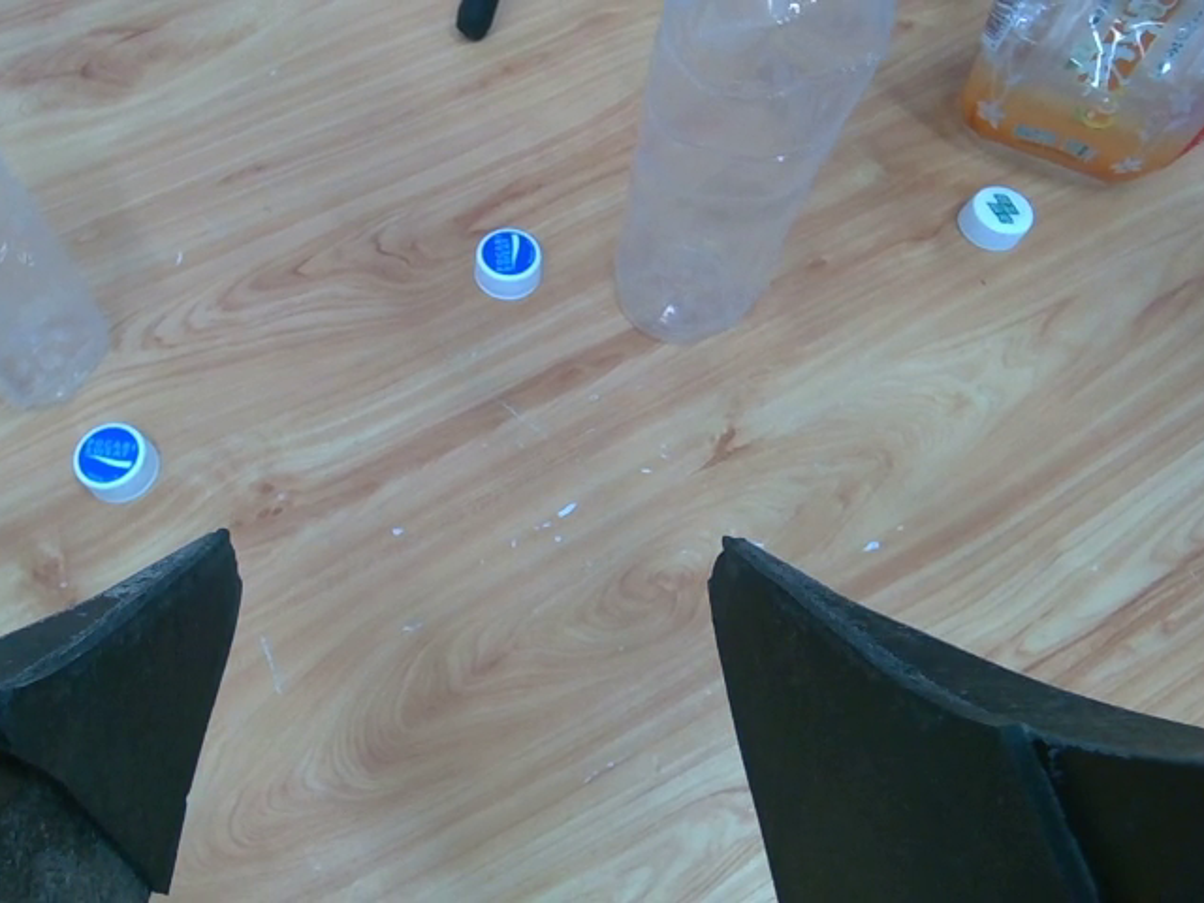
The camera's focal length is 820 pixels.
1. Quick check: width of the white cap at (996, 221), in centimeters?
3 cm
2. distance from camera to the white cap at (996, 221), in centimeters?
38 cm
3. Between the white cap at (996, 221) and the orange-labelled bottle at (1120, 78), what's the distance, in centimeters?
8 cm
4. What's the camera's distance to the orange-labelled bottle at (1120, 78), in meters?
0.36 m
